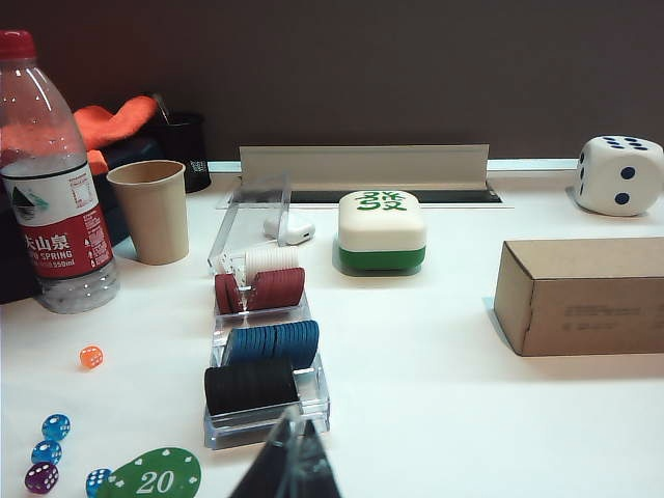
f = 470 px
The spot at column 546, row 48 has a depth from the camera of 65.4 centimeters.
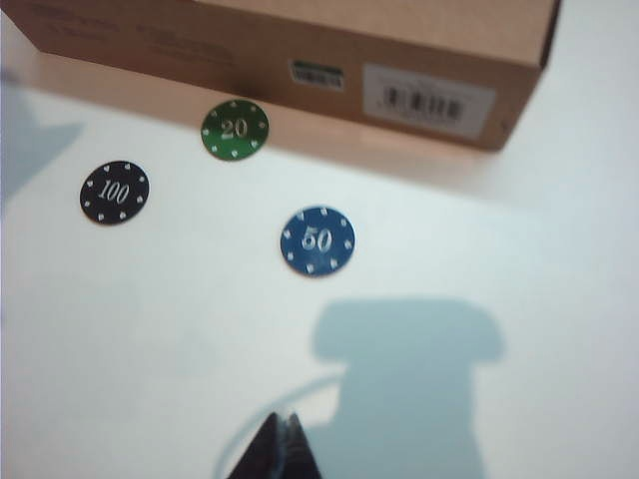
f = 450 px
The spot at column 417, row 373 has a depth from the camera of 20.9 centimeters.
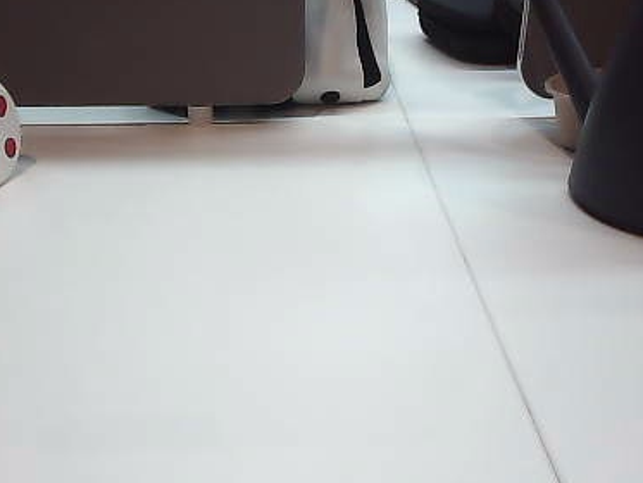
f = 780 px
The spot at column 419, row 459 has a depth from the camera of 33.4 centimeters.
